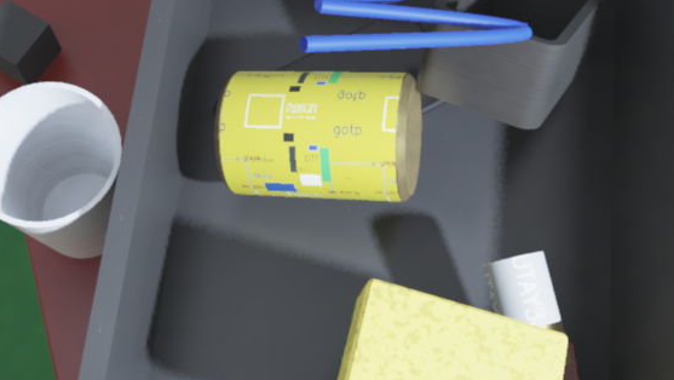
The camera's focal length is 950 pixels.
Straight-line distance, the surface at column 502, row 321 to the sponge at column 450, row 379: 1.6 inches.
Straight-line distance, the bin at column 520, row 65 to the block at column 17, row 42: 12.5 inches.
Straight-line distance, the surface at column 295, row 38 to the surface at column 251, row 220: 5.3 inches.
Straight-line distance, the surface at column 424, row 364 to the surface at column 211, row 155: 9.1 inches.
Straight-line distance, the surface at column 65, row 193 to the surface at column 557, row 241: 12.3 inches.
For the block at column 17, row 42 versus the sponge at column 450, row 379, closer to the camera is the sponge.
